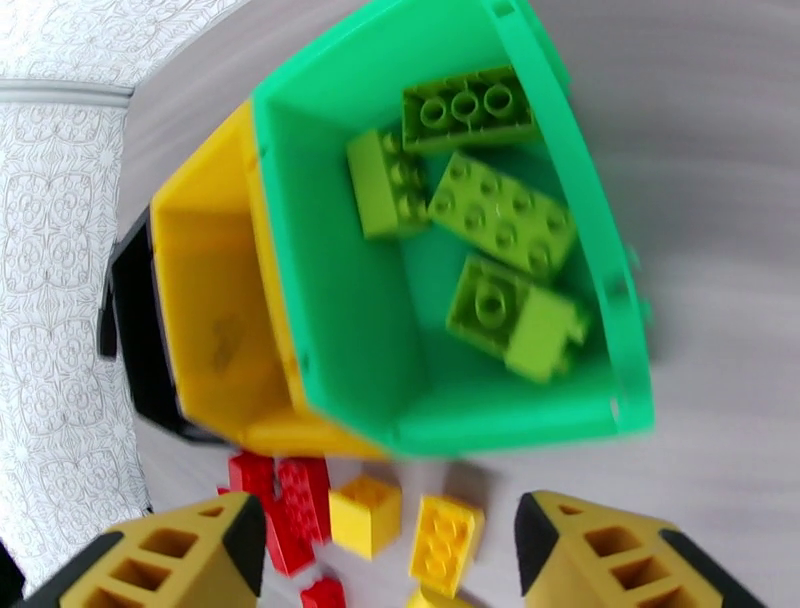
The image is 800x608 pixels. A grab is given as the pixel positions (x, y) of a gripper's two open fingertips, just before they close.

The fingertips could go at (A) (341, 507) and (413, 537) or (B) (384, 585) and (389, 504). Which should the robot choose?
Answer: A

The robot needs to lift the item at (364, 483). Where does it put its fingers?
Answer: [[329, 485], [427, 542]]

